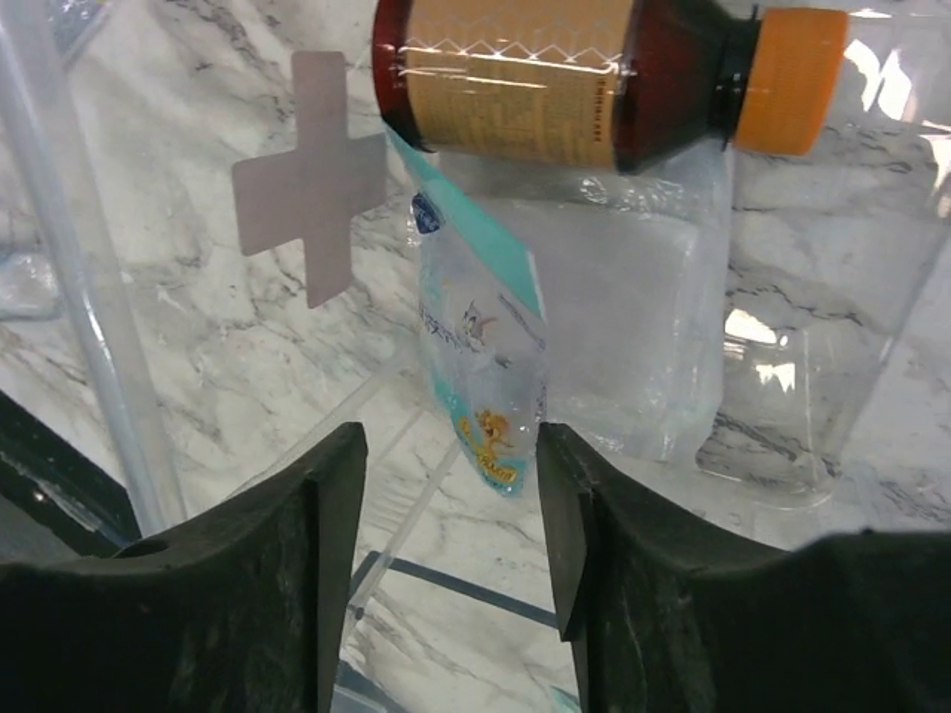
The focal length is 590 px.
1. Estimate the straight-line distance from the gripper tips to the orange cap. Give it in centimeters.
11.2 cm
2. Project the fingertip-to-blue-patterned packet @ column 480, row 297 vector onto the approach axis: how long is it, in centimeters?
2.0 cm
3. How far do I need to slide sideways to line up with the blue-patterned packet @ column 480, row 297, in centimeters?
right by 0.8 cm
